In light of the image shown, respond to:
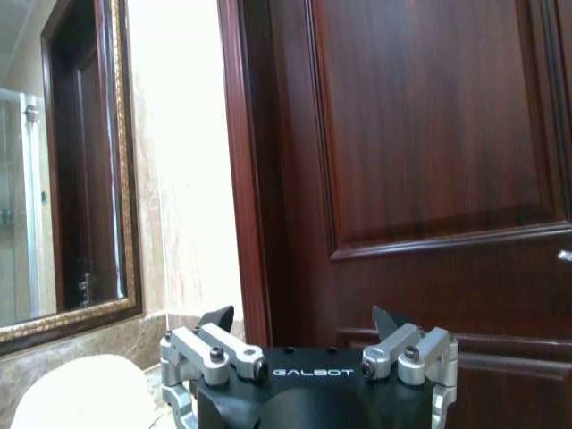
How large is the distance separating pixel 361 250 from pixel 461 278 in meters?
0.193

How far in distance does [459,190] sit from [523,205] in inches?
3.61

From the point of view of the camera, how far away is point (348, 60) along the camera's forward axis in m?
0.656

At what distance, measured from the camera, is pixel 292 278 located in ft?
2.462

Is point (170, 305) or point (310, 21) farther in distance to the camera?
point (170, 305)

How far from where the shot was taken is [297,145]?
29.42 inches

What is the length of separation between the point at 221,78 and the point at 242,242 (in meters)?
0.332

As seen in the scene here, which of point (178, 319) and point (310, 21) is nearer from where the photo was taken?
point (310, 21)

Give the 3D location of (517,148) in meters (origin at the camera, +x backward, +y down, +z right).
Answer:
(-0.475, -0.083, 0.365)

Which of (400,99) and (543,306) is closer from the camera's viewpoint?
(543,306)

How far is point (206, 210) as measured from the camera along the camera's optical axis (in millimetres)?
789

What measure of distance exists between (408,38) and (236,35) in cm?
40.1

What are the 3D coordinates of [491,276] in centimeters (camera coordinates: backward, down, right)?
(-49.8, 7.6, 33.9)

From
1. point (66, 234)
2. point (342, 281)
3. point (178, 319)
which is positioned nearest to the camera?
point (342, 281)

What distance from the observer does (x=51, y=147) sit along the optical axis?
5.325ft

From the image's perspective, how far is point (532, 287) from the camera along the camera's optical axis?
46.5cm

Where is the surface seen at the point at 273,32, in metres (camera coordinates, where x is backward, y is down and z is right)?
(-0.792, -0.376, -0.049)

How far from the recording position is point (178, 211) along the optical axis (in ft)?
2.848

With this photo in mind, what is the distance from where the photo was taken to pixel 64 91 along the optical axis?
5.622ft

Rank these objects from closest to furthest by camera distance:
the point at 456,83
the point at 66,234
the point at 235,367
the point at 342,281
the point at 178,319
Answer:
the point at 235,367, the point at 456,83, the point at 342,281, the point at 178,319, the point at 66,234

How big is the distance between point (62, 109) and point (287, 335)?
70.79 inches

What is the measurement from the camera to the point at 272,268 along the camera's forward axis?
2.329 feet

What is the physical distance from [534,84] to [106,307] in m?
1.022
